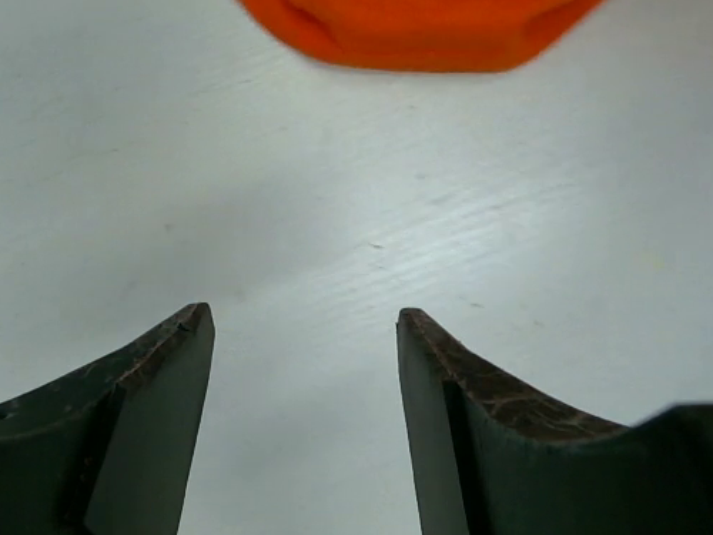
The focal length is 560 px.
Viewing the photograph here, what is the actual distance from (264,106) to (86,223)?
0.299ft

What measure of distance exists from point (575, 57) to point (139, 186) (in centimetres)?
19.7

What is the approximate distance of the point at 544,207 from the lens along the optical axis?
10.32 inches

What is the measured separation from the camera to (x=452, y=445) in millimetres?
88

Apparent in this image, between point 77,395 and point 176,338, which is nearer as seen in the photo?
point 77,395

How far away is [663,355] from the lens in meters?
0.29

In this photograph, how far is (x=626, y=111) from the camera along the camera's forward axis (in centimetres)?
25.7

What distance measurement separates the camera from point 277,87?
0.759 feet

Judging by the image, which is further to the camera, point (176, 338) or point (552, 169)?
point (552, 169)

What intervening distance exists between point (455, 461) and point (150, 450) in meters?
0.05

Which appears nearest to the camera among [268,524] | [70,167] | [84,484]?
[84,484]

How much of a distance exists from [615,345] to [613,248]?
0.164 ft

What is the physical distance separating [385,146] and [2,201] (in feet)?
0.54

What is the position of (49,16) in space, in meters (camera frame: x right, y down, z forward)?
(-0.122, -0.099, 0.211)

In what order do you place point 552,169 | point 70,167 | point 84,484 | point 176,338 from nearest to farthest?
point 84,484 < point 176,338 < point 70,167 < point 552,169

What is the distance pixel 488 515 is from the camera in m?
0.07

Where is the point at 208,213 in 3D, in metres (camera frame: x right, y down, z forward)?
(-0.064, -0.024, 0.239)

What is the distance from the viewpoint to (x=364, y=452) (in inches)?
10.99

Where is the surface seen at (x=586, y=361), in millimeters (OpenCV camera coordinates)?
(114, 47, 285)

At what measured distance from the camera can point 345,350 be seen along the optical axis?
0.868ft

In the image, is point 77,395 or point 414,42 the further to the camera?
point 414,42

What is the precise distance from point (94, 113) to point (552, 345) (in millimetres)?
235

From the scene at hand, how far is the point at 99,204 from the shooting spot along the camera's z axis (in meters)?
0.23
